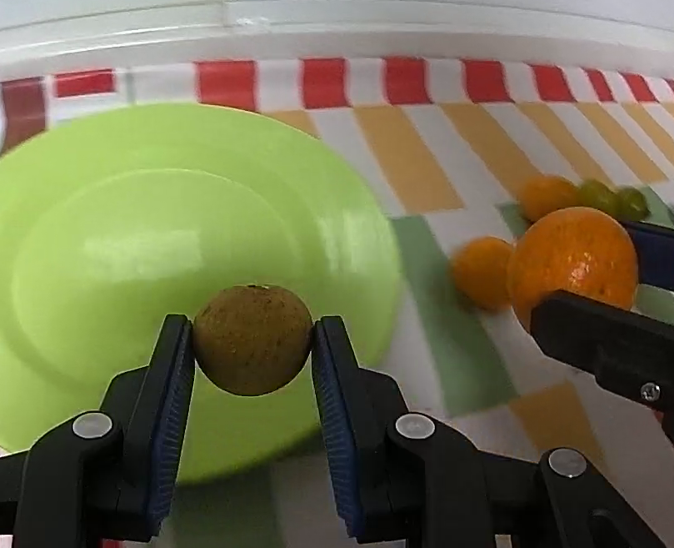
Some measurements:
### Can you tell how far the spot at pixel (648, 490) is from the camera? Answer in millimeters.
About 187 mm

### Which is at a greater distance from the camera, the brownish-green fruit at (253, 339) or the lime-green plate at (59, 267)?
The lime-green plate

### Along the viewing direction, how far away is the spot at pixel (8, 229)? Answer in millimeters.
About 214 mm

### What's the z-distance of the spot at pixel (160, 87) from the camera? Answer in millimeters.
About 307 mm

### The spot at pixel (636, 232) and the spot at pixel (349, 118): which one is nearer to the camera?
The spot at pixel (636, 232)

